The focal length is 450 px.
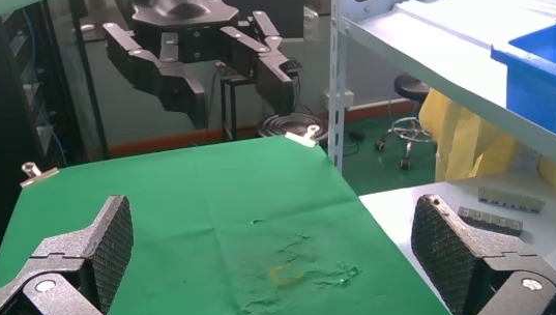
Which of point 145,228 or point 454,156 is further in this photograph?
point 454,156

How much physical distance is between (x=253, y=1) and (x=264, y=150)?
5.163 feet

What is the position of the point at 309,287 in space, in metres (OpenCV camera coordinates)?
(0.041, 0.176, 0.607)

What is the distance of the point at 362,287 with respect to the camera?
0.606 meters

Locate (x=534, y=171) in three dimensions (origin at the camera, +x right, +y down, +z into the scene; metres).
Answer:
(0.578, 0.033, 1.054)

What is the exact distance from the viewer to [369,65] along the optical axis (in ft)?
9.637

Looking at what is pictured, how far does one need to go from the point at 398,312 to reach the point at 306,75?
7.896 ft

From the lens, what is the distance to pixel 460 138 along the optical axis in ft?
3.316

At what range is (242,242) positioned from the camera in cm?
68.9

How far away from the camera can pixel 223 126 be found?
8.763 feet

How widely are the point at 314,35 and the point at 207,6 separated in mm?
2439

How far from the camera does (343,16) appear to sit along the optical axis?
750 millimetres

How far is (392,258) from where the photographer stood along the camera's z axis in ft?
2.144

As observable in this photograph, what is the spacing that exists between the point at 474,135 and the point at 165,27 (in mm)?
869

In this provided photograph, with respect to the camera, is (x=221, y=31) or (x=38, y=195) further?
(x=38, y=195)

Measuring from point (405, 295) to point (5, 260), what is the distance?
0.592m

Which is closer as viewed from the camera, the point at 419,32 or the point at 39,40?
the point at 419,32

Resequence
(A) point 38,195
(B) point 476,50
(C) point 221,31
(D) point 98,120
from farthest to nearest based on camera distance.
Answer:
(D) point 98,120, (A) point 38,195, (B) point 476,50, (C) point 221,31

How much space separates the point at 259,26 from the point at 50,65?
7.329 ft

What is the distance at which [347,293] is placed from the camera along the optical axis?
59.6 cm

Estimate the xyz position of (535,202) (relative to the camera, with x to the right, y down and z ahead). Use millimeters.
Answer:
(519, 92, 938)

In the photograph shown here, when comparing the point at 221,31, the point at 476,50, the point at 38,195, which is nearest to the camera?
the point at 221,31

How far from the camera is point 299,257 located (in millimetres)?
659
